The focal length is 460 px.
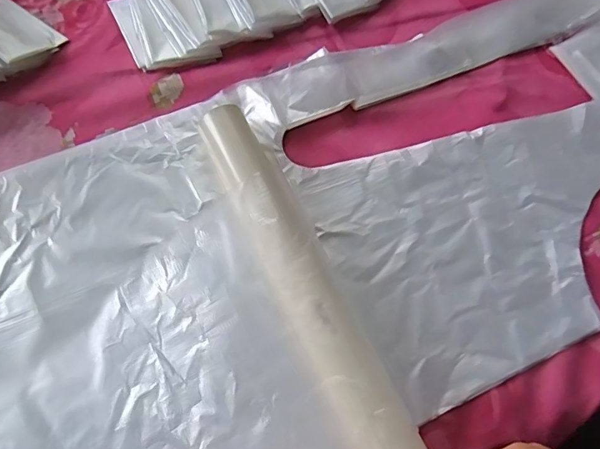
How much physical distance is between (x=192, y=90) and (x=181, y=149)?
0.058m

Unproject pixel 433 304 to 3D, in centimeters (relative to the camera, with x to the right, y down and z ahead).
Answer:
(10.1, 6.1, 34.8)

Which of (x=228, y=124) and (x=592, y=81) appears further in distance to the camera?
(x=592, y=81)

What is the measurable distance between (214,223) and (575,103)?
0.343 meters

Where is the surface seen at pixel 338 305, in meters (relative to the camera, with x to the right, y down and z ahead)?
(0.025, 0.054, 0.306)

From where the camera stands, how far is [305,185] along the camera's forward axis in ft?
1.241

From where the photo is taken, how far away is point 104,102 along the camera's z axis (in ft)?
1.283

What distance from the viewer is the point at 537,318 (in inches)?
13.83

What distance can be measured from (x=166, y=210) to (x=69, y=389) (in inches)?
5.69

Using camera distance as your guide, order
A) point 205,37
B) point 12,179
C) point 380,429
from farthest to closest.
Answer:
point 205,37
point 12,179
point 380,429

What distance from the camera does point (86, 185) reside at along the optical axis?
36.1cm

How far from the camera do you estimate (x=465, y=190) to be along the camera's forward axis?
39.0 centimetres

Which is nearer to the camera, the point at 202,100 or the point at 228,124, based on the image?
the point at 228,124

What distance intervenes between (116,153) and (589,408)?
1.337 feet

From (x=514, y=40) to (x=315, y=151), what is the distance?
226 mm

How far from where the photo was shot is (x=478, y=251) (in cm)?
37.1

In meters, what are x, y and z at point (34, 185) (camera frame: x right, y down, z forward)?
(-0.209, -0.030, 0.357)

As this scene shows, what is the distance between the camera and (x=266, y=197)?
336 mm

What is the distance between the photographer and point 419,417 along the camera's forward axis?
319 mm

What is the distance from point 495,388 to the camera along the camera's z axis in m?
0.328

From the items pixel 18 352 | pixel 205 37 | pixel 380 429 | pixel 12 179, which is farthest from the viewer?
pixel 205 37

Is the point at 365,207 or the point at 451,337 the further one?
the point at 365,207

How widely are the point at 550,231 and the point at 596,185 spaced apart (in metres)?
0.062
